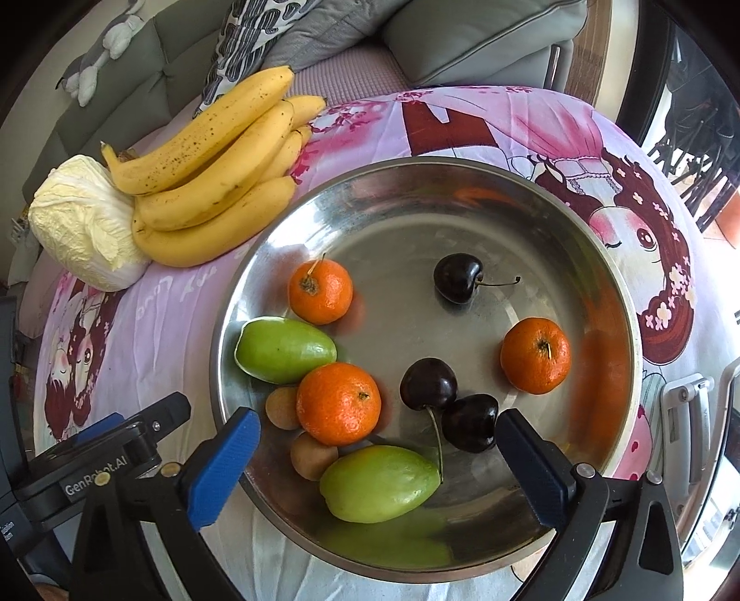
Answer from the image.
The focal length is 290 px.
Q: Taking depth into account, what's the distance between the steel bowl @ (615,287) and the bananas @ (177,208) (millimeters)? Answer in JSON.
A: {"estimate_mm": 290}
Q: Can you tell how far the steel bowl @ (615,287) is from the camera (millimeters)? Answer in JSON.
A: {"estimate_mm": 107}
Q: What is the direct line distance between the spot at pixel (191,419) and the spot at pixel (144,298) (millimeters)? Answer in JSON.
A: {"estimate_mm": 139}
